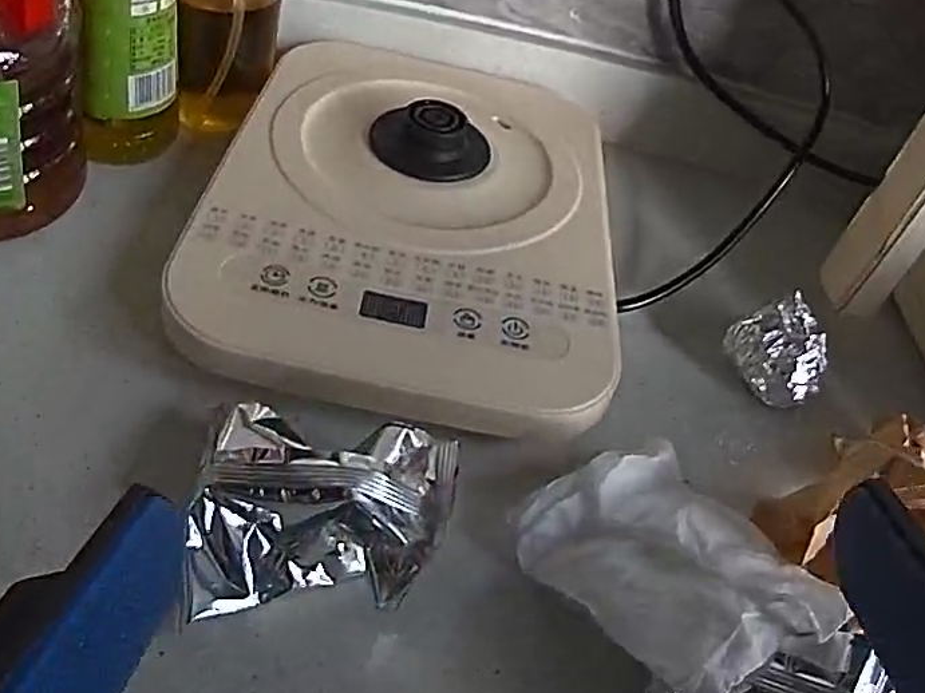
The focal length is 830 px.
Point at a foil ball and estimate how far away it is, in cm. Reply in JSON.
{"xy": [777, 349], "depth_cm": 32.3}
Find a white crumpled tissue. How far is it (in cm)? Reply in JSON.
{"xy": [665, 570], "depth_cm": 23.1}
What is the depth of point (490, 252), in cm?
32.8
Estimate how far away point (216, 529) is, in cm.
21.5
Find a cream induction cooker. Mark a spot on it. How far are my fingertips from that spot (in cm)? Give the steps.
Where the fingertips would meet: pixel (501, 477), depth ≈ 13.1 cm
Cream induction cooker: pixel (398, 236), depth ≈ 32.3 cm
Forward = object depth − fingertip depth = 32.3 − 13.1 = 19.2 cm
Right of the fingertips ≈ -4.1 cm
Down from the fingertips ≈ -4.5 cm
Distance = √(forward² + right² + down²) = √(19.2² + (-4.1)² + (-4.5)²) = 20.1 cm
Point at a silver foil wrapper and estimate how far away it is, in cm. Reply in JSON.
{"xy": [311, 530], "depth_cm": 21.9}
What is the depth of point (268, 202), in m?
0.317
